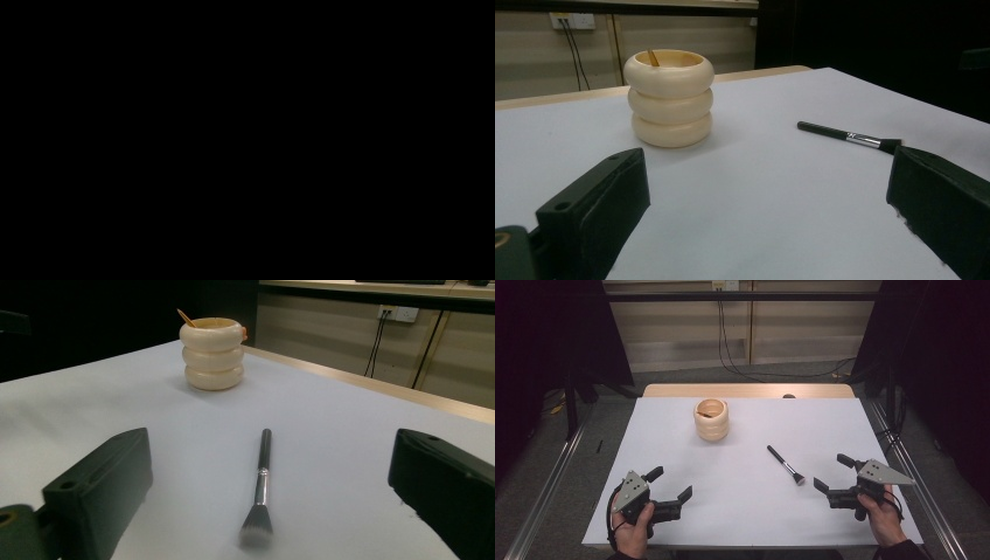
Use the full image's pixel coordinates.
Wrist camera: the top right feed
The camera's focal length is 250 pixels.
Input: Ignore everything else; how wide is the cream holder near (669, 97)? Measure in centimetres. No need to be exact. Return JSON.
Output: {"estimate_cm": 10}
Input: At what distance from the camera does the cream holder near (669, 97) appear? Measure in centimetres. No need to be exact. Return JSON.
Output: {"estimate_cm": 27}
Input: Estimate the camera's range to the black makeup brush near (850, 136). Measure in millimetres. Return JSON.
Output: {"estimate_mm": 365}
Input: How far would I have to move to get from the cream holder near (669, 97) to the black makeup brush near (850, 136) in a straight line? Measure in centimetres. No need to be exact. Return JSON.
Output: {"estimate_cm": 26}
